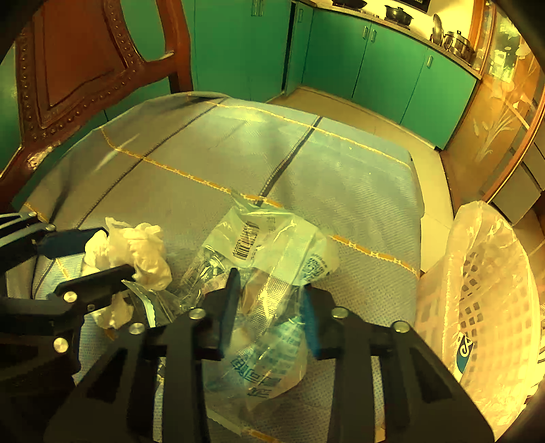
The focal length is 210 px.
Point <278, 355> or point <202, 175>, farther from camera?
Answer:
Point <202, 175>
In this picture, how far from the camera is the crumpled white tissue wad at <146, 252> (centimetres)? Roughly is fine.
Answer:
11 centimeters
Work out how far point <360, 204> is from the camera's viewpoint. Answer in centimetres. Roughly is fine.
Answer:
19 centimeters
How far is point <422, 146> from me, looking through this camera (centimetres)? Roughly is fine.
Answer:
121 centimeters
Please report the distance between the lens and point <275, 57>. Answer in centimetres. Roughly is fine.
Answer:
94 centimeters
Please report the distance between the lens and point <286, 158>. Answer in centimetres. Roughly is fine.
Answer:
22 centimeters
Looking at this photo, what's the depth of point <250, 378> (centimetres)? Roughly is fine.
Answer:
8 centimeters
